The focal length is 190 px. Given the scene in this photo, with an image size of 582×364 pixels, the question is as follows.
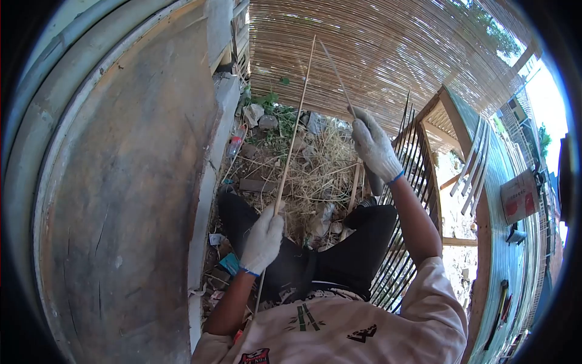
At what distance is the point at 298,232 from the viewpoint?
3.265 feet

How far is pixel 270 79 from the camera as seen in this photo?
106.9 centimetres

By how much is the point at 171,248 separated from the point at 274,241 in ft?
1.228

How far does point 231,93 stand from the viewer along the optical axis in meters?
0.962

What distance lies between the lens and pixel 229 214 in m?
0.954

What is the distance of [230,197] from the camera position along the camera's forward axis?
97.3 cm

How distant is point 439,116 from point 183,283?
4.498 ft

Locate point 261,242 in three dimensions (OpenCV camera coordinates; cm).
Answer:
(-5.2, 12.0, 33.9)

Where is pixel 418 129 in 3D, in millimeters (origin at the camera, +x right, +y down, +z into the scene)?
(641, -242, 729)

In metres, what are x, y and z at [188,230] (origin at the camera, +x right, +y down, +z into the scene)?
(-0.378, 0.192, 0.613)

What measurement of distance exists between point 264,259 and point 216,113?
765 millimetres

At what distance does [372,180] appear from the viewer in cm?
43.3

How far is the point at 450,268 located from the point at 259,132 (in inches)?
78.25

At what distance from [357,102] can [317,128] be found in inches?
13.47

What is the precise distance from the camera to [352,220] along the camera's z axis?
3.230ft

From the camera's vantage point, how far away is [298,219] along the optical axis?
1007 mm

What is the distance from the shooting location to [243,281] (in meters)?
0.318
